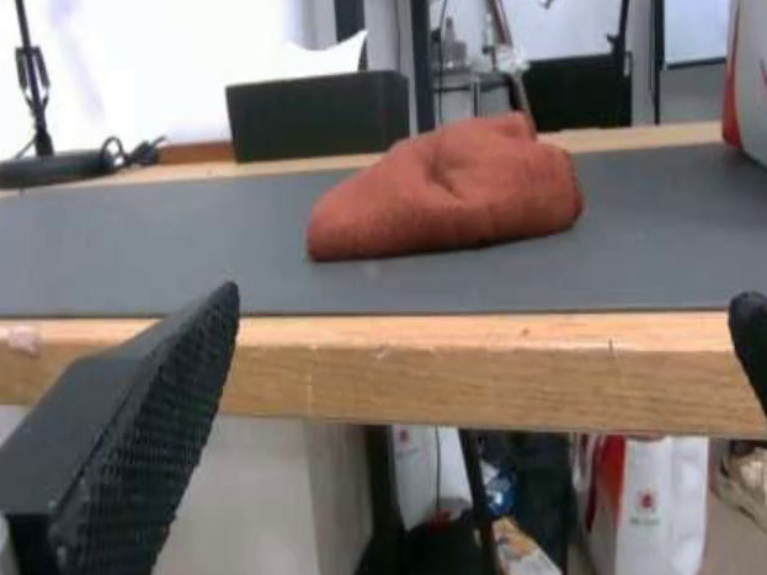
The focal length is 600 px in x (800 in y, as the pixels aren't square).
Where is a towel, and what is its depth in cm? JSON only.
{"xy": [448, 190], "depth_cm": 30.8}
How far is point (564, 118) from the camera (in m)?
2.74
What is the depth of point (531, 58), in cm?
276.6
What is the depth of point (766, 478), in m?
1.39
